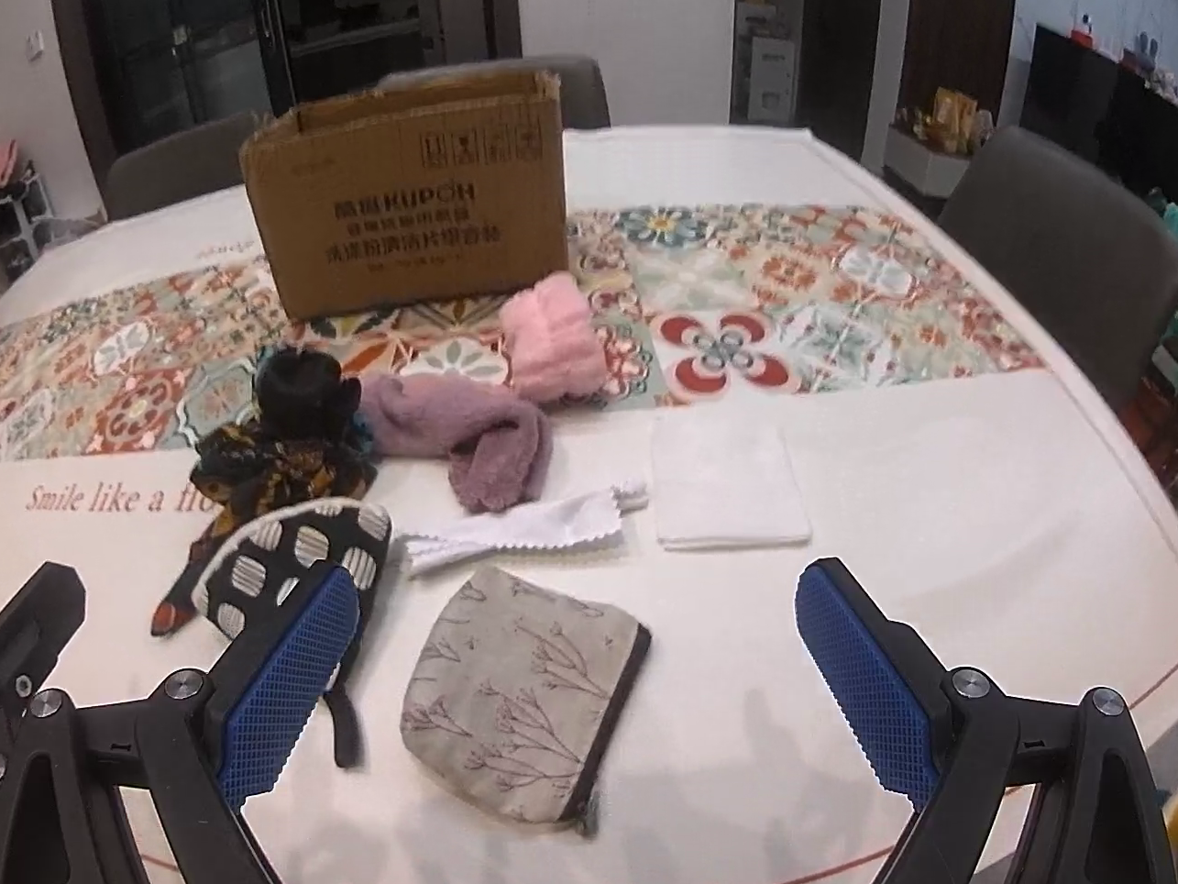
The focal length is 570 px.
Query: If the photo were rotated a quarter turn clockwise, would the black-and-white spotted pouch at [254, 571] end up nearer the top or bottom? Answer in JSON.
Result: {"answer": "top"}
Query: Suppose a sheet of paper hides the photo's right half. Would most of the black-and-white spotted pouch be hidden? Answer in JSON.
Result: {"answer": "no"}
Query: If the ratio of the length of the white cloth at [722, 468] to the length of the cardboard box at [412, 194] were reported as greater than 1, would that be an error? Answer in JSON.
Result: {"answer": "yes"}
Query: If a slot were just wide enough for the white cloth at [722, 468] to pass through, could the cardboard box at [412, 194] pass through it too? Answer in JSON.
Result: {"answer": "no"}
